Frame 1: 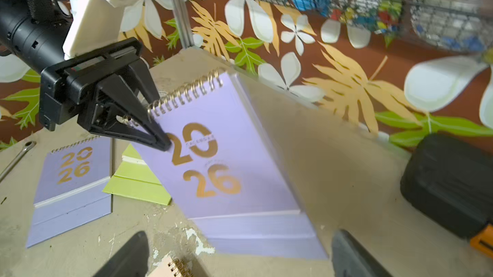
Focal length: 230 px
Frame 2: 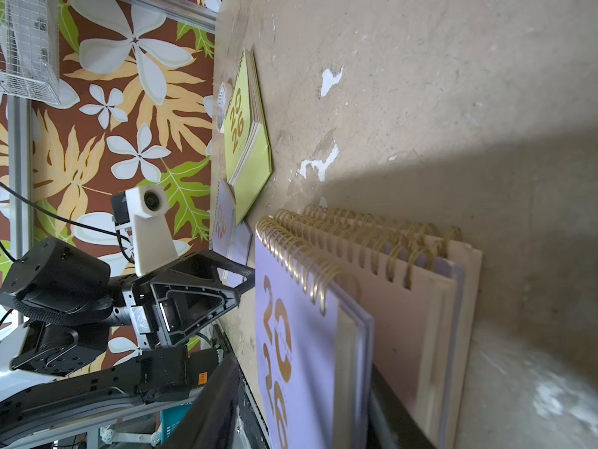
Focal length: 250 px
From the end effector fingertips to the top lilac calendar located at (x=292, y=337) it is 21 millimetres.
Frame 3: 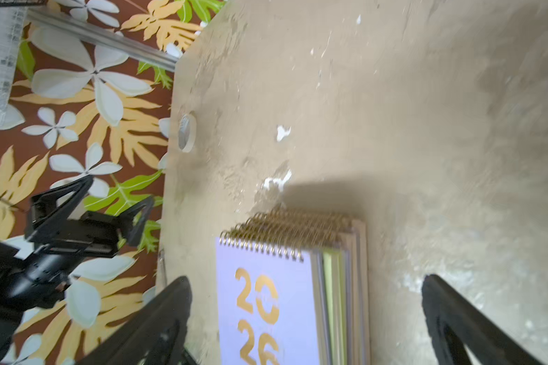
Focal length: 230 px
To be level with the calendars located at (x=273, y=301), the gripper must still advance 64 millimetres.
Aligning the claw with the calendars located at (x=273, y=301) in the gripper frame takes 28 millimetres left and 105 millimetres down.
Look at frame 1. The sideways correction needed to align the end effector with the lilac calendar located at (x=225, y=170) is 16 millimetres left.
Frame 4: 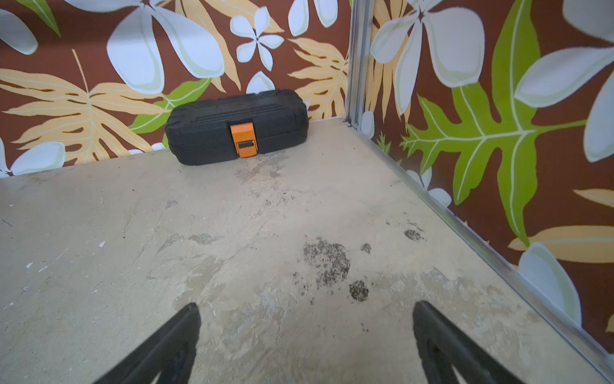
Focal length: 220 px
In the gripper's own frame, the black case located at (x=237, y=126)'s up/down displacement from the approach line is 18 millimetres up.
